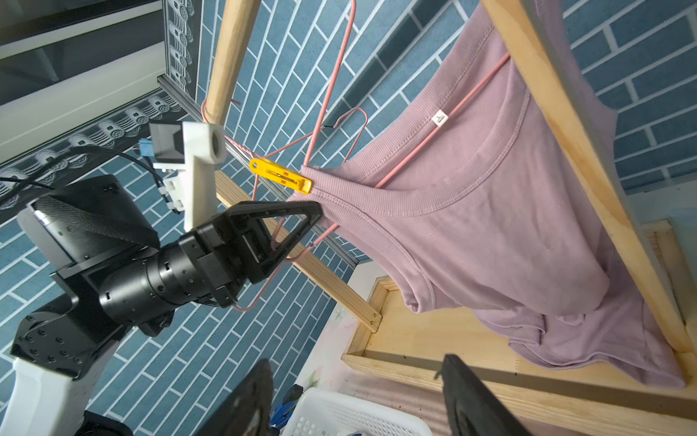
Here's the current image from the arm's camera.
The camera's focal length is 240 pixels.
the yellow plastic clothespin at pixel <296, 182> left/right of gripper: left
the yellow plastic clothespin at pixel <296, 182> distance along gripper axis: 0.150 m
